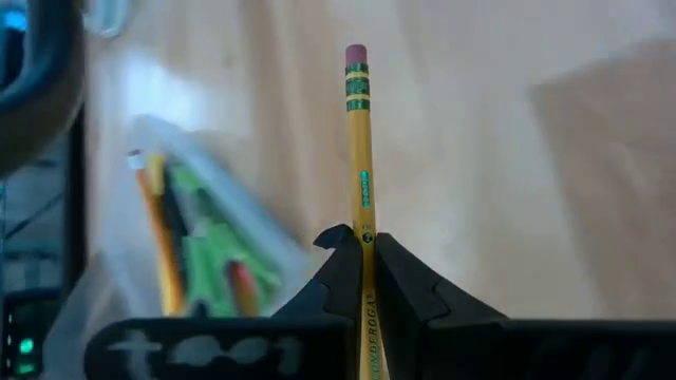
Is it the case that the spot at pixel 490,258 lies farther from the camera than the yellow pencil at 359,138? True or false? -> true
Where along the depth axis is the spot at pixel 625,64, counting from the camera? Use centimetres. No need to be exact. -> That's 12 cm.
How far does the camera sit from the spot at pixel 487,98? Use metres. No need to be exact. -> Its depth is about 0.15 m.
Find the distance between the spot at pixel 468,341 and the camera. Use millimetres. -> I'd estimate 44 mm.
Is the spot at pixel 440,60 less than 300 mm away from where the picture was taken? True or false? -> true
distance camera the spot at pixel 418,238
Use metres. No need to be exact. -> It's 0.16 m away.
